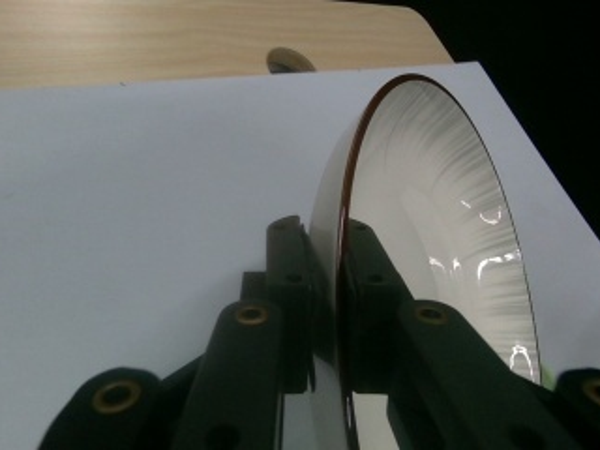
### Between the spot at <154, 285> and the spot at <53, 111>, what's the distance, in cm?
10.2 cm

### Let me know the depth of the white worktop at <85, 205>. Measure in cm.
18.2 cm

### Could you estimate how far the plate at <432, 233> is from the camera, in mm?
205 mm

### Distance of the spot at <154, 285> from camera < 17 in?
Yes

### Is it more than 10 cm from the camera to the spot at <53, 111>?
Yes

